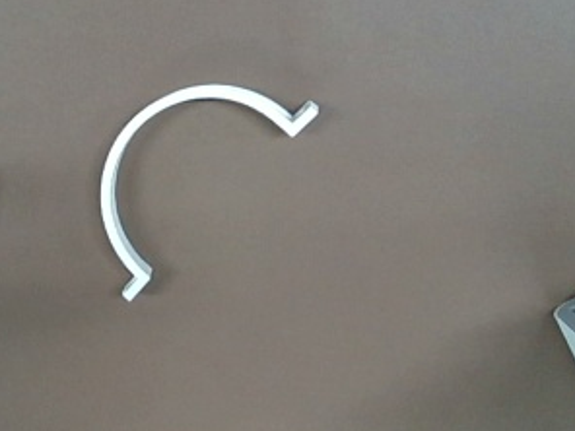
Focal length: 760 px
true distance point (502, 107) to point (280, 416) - 290 millimetres
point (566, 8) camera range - 549 millimetres
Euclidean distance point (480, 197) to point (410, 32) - 133 millimetres
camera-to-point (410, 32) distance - 544 millimetres
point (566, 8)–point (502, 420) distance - 317 millimetres
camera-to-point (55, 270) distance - 566 millimetres
